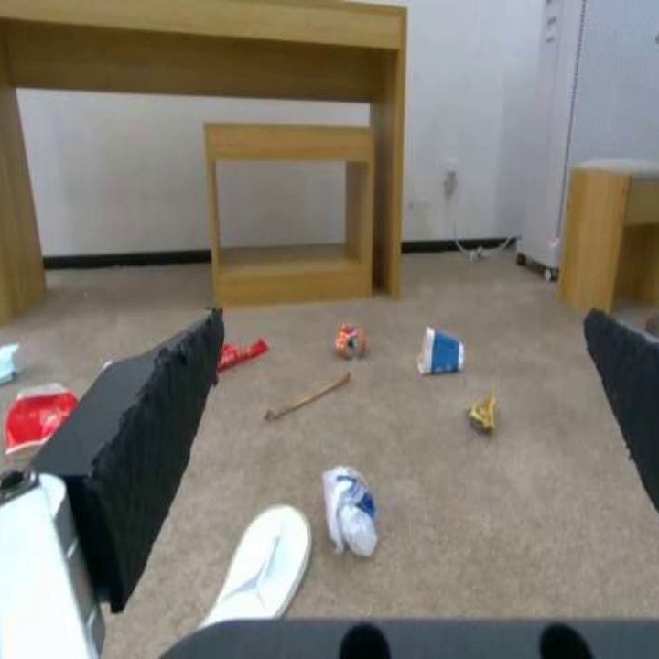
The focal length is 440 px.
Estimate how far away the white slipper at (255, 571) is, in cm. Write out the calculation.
Real size: about 10.0 cm
Edge pixels: (232, 560), (296, 590)
Size in pixels = sqrt((296 - 232)^2 + (590 - 560)^2) = 71 px
Depth = focal length * real size / size in pixels = 440 * 10.0 / 71 = 62.0 cm
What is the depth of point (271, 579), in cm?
59.6
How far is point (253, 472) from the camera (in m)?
0.83
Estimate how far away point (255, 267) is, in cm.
165.1
